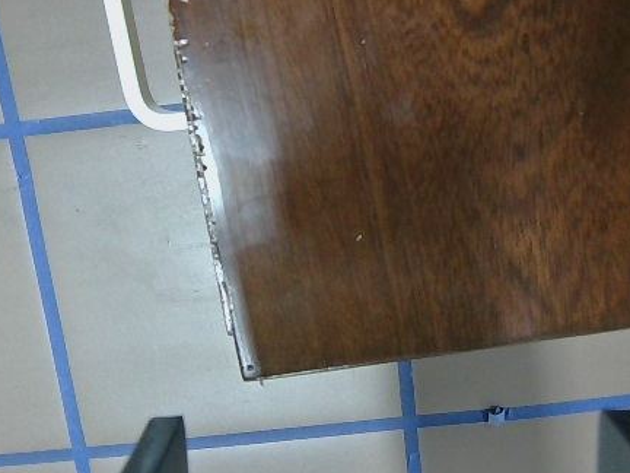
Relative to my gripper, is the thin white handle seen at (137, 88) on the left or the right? Looks like left.
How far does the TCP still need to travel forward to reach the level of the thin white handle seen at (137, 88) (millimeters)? Roughly 132 mm ahead of the tips.
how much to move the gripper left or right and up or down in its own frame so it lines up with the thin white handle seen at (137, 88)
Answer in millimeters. Move 96 mm left and 84 mm up.
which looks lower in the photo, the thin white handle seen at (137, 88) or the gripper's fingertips In the photo, the gripper's fingertips appear lower than the thin white handle seen at (137, 88).
